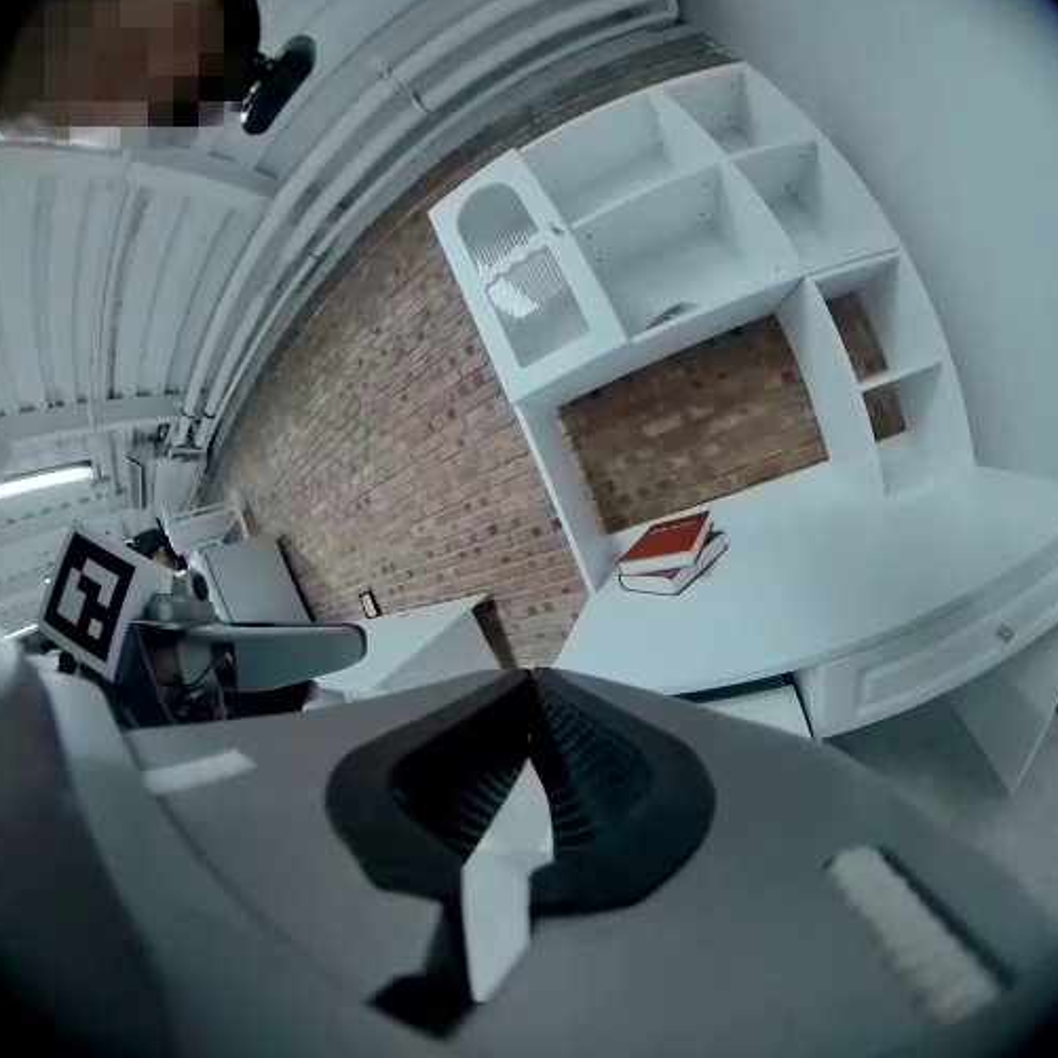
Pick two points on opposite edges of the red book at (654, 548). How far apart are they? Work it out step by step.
True size ≈ 18.5 cm
Edges: (622, 557), (706, 536)
Size in the image = sqrt((706 - 622)^2 + (557 - 536)^2) = 87 px
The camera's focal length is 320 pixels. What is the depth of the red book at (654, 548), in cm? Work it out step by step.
Depth = focal length * true size / size in the image = 320 * 18.5 / 87 = 68.0 cm
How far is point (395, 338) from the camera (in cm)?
118.6
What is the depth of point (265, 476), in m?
1.87
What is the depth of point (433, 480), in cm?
126.5
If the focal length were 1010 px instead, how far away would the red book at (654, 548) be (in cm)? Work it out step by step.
Depth = focal length * true size / size in the image = 1010 * 18.5 / 87 = 214.8 cm
